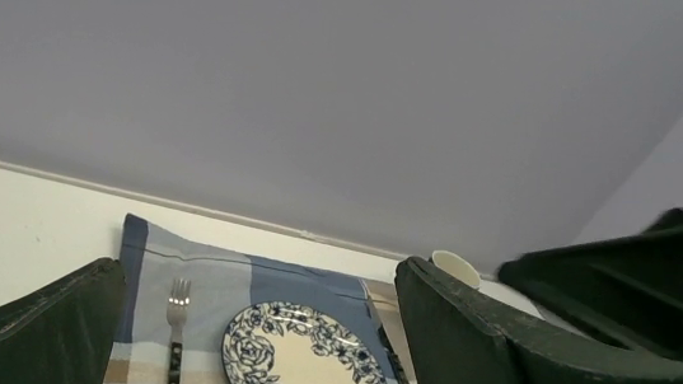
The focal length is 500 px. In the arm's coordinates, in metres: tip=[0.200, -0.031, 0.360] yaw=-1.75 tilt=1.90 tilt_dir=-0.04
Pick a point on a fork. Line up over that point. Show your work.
Fork: at (173, 368)
Where the gripper would land: below the picture
Error right in the picture ≈ 0.018 m
Error up in the picture ≈ 0.253 m
Picture right, in the arm's axes = (cos(yaw), sin(yaw)) = (cos(-1.75), sin(-1.75)) = (-0.178, -0.984)
Picture up, in the arm's axes = (-sin(yaw), cos(yaw)) = (0.984, -0.178)
Move = error right × picture right + error up × picture up = 0.018 × (-0.178, -0.984) + 0.253 × (0.984, -0.178) = (0.246, -0.063) m
Goal = tip + move = (0.200, -0.031) + (0.246, -0.063) = (0.446, -0.094) m
Distance to move = √(0.246² + (-0.063)²) = 0.254 m
Lined up already (within 0.02 m)? 0.254 ≥ 0.02, so no
